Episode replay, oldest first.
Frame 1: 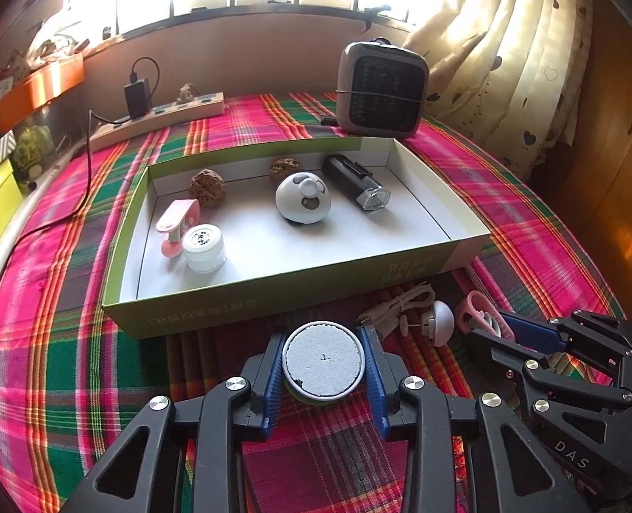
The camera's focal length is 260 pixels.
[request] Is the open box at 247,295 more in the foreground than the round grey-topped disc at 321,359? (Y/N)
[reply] N
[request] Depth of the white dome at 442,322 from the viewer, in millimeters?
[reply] Roughly 122 mm
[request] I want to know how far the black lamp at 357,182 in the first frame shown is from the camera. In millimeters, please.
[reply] Roughly 202 mm
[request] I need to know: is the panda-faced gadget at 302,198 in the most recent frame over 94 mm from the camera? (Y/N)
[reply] Y
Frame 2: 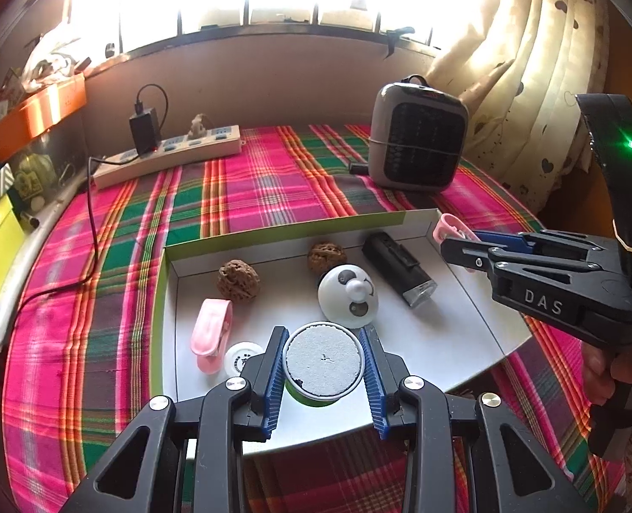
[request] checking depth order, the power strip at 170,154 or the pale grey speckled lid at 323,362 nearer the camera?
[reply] The pale grey speckled lid
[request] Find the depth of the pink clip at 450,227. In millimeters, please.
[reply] Roughly 169 mm
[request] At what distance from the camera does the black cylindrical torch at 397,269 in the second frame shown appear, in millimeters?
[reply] Roughly 189 mm
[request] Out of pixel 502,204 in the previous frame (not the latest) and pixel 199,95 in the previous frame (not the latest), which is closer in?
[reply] Pixel 502,204 in the previous frame (not the latest)
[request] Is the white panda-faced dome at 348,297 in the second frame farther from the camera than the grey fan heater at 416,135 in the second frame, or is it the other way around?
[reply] The grey fan heater
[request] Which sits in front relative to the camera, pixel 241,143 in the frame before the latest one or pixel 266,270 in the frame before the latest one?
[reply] Pixel 266,270 in the frame before the latest one
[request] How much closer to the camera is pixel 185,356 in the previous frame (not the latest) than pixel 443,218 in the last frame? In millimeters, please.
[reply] 52 mm
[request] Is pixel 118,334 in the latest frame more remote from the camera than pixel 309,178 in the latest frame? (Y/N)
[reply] N
